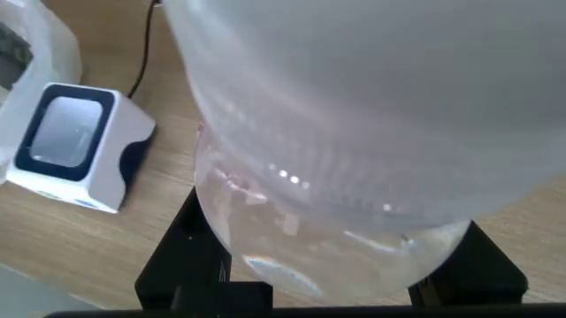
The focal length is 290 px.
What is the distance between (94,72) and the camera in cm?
39.1

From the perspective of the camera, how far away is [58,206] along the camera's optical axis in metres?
0.323

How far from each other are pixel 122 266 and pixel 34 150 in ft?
0.474

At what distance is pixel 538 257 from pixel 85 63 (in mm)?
570

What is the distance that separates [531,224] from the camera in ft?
0.869

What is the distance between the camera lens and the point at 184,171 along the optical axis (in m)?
0.326

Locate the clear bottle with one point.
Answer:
(354, 132)

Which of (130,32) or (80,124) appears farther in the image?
(130,32)

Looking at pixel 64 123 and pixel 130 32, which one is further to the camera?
pixel 130 32

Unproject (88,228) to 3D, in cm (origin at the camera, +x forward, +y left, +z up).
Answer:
(31.1, 21.2, -7.7)

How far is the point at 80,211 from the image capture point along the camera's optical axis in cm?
31.9

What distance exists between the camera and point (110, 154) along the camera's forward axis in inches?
11.00

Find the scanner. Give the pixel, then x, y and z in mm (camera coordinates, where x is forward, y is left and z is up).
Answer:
(71, 146), at (279, 208, 11)

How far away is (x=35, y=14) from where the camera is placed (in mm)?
299

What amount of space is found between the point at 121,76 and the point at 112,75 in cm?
1.3

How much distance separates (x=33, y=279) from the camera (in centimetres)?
29.6

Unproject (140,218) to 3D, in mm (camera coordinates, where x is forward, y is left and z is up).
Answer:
(310, 155, -66)

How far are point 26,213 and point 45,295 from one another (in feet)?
0.324
